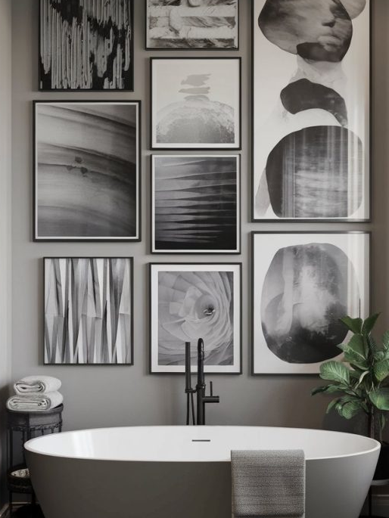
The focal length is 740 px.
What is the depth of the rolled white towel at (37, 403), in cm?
371.1
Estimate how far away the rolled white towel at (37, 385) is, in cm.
376.2
